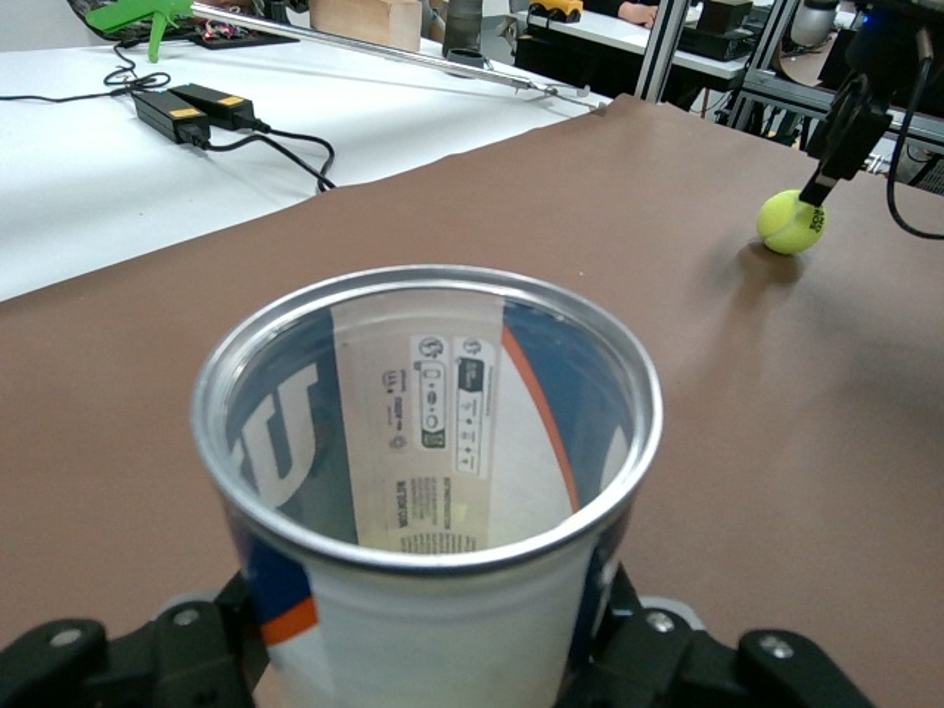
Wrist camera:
Input: vertical gripper-frame offset to the can at pixel 428,438? (in mm) Digits only. Positive means up.
Output: 37
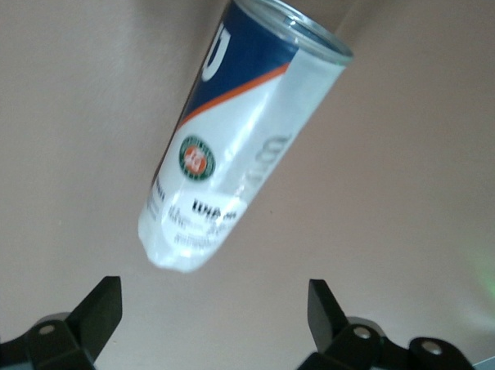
Input: vertical gripper-frame offset to the can at pixel 272,64? (in mm) Digits only. Use signs: + is up.
Output: 119
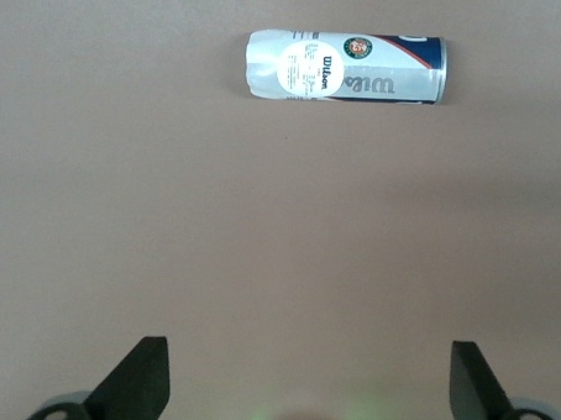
Input: vertical gripper-frame offset to the can at pixel 292,64? (in mm) Digits only. Count up as positive.
Output: 160
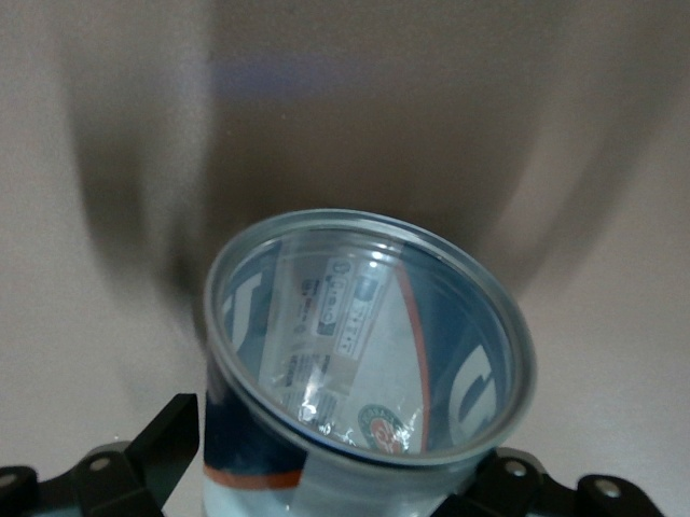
Input: vertical gripper-frame offset to the can at pixel 372,366? (in mm) Digits only. Count up as positive.
Output: 25
